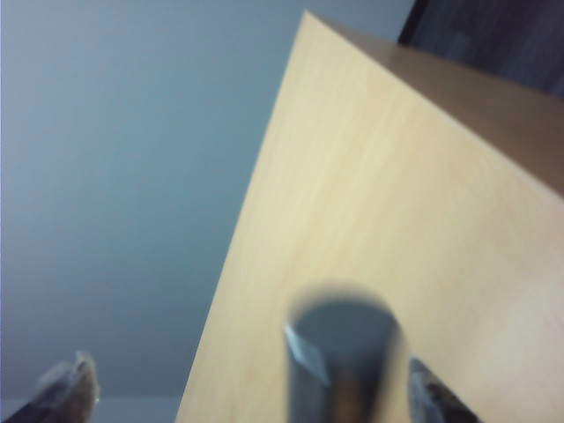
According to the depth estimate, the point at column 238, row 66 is 1.33m from the camera.
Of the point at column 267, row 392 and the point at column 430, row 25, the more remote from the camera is the point at column 430, row 25.
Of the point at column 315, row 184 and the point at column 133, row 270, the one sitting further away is the point at column 133, row 270.
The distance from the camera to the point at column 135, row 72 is 1.27m.
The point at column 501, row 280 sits 0.13m from the camera.
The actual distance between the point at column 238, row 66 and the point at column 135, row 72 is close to 0.33m.
